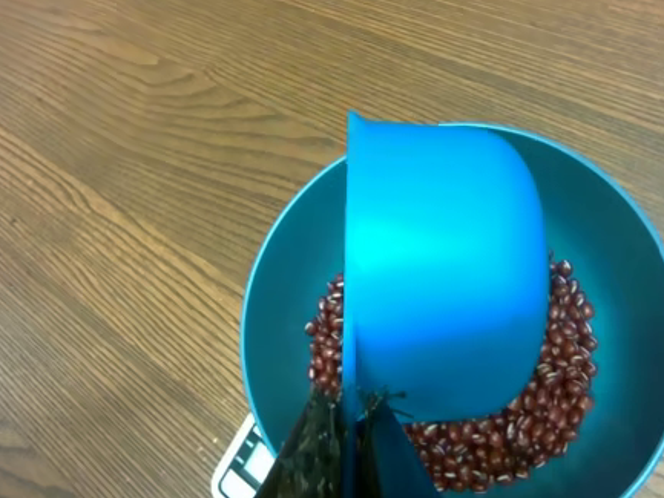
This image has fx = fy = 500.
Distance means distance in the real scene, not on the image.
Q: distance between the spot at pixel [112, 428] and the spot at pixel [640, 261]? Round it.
12 inches
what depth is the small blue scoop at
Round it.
4 inches
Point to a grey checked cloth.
not in view
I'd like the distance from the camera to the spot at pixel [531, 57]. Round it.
13 inches
